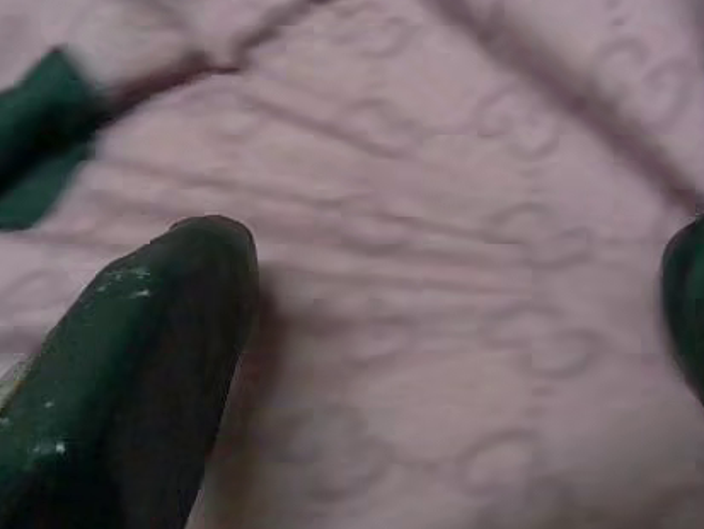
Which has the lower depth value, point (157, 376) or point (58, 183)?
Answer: Point (157, 376).
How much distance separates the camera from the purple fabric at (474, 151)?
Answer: ~11.3 cm.
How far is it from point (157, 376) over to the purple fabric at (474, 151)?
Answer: ~6.5 cm.
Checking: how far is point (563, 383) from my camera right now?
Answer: ~9.6 cm.
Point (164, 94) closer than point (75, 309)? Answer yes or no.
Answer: No.
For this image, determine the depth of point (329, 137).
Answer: ~12.2 cm.
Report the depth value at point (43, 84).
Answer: ~13.2 cm.
